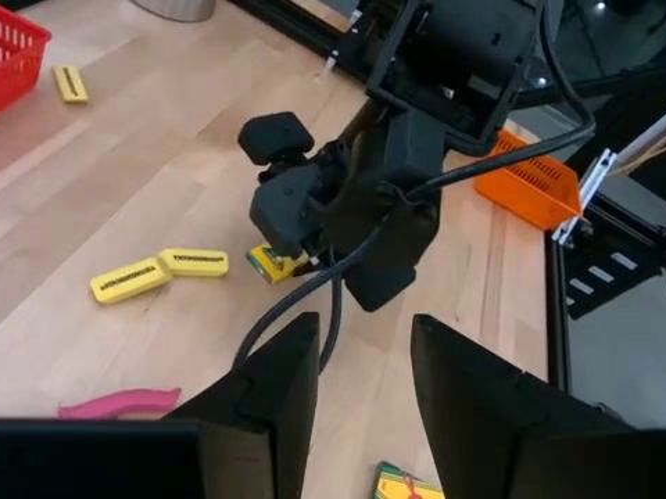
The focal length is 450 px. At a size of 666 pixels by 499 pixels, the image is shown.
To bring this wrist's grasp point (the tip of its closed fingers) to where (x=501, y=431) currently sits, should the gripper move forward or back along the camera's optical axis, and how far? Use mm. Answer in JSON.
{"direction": "back", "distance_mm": 47}

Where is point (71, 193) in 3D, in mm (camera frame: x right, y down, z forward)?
(-231, -50, 389)

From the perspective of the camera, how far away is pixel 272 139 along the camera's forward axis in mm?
371

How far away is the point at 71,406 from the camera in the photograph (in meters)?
0.291

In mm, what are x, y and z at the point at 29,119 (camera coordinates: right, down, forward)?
(-287, -123, 415)

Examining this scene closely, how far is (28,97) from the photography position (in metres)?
0.429

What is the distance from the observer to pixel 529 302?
1.886 ft

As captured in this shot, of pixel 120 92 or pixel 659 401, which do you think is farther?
pixel 659 401

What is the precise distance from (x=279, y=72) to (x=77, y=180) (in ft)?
1.131

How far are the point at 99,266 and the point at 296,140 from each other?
19.3 cm

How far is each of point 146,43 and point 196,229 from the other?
0.291 m

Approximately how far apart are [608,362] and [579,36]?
2.505 m

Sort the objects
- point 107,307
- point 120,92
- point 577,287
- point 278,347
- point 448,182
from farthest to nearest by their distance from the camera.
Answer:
point 577,287
point 120,92
point 107,307
point 448,182
point 278,347

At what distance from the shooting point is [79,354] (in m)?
0.316

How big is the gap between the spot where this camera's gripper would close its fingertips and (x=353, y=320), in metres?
0.332

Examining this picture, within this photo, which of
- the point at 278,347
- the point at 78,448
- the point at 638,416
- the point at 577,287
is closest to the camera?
the point at 78,448

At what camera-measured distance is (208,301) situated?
38.4 centimetres

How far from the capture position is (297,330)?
0.093 metres

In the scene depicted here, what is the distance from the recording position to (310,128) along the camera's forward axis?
0.595m

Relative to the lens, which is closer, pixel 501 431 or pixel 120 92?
pixel 501 431

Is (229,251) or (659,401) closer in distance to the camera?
(229,251)

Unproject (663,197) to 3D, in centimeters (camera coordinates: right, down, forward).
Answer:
(243.7, -38.3, 334.5)

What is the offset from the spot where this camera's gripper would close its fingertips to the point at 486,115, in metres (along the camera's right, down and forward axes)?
(0.084, -0.100, 0.162)

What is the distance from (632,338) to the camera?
2214 mm

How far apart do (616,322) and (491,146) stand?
2407mm

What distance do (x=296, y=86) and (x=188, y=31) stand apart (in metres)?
0.163

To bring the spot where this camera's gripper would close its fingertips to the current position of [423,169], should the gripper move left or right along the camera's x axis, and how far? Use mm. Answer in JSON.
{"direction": "right", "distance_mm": 39}
